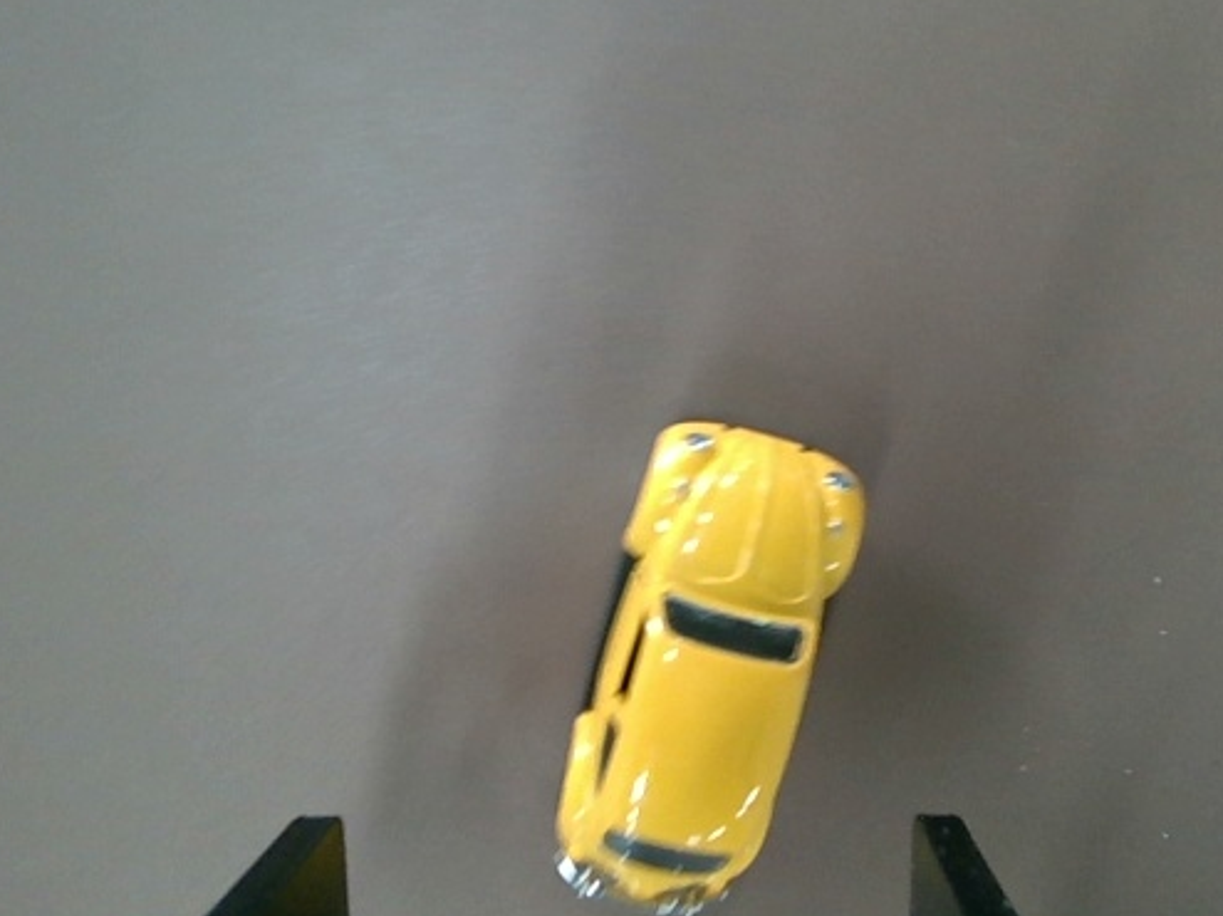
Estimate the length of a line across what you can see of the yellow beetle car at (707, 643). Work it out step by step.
Physical span: about 10.3 cm
Opposite edges: (626, 899), (774, 437)
Span in pixels = sqrt((774 - 626)^2 + (899 - 437)^2) = 485 px
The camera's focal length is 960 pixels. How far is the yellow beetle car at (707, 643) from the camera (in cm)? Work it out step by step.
Depth = focal length * physical span / span in pixels = 960 * 10.3 / 485 = 20.4 cm
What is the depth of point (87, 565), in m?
0.205
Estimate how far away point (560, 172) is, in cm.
20.4
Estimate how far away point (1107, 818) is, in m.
0.235
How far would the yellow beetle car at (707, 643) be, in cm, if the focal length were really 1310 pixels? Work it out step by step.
Depth = focal length * physical span / span in pixels = 1310 * 10.3 / 485 = 27.8 cm
